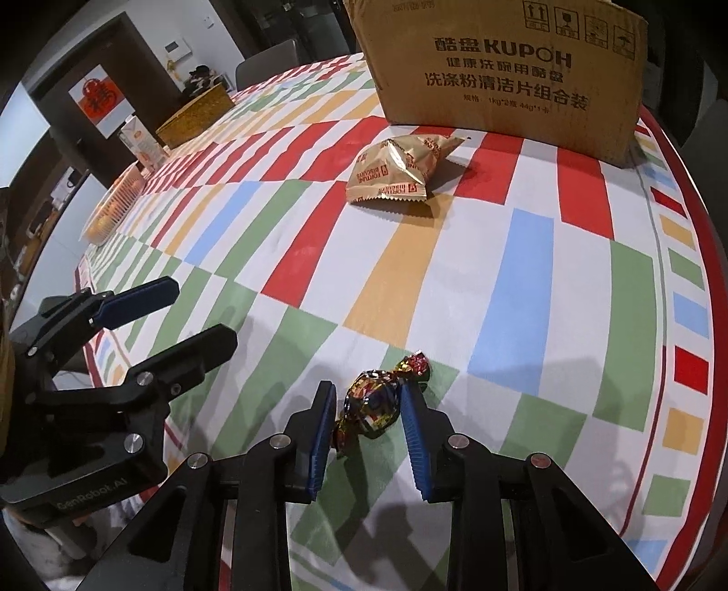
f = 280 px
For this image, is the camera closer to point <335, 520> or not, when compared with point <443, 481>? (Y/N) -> N
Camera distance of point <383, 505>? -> About 0.105 meters
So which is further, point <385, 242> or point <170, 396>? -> Point <385, 242>
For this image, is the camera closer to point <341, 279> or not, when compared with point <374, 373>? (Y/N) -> N
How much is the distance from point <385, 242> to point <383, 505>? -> About 0.146 meters
